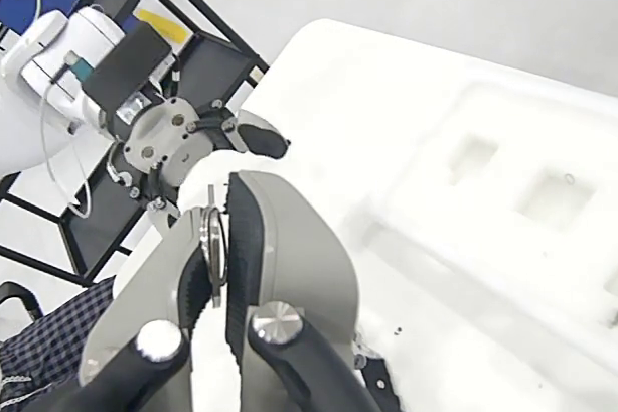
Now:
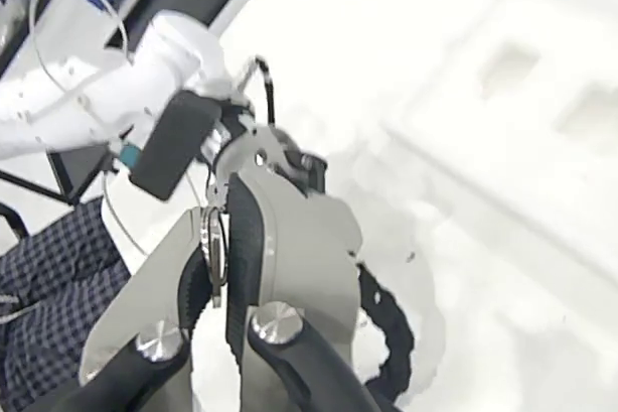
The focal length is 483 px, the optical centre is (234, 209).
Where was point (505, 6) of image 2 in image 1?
[467, 103]
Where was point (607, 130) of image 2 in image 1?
[560, 210]
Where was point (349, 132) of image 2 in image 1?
[337, 217]
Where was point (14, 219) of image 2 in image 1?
[29, 300]
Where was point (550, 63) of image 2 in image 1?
[507, 153]
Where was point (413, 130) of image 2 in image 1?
[392, 214]
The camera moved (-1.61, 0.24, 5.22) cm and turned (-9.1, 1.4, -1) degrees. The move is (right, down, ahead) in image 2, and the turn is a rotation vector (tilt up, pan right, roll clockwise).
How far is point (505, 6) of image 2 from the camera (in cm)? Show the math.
In image 1: (467, 103)
Lens distortion: too large to triangulate
Depth by eye ≈ 45.2 cm
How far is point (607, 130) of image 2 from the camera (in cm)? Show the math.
In image 1: (560, 210)
Lens distortion: too large to triangulate
Depth by eye ≈ 36.9 cm
